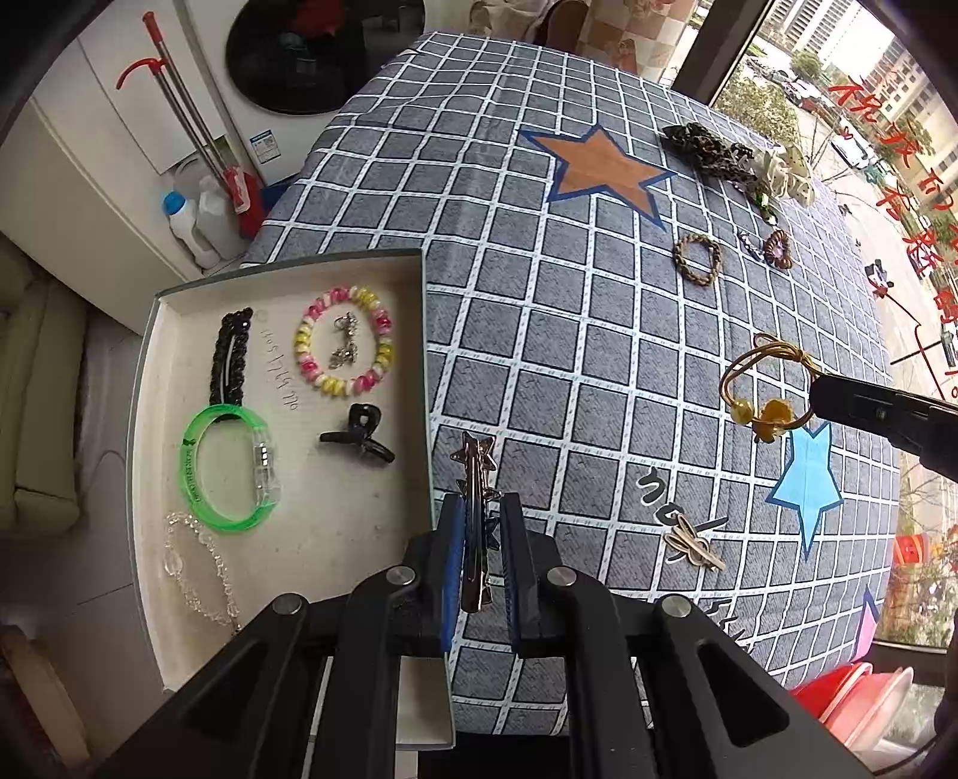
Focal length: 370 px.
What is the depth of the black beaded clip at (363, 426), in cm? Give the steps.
Real size ≈ 2.4 cm
Edges: (357, 446), (371, 404)
Size in the image = √((371 − 357)² + (446 − 404)²) = 44 px
Depth = focal length × real size / size in the image = 370 × 2.4 / 44 = 20.2 cm
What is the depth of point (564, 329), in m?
0.240
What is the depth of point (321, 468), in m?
0.203
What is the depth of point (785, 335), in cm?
26.1
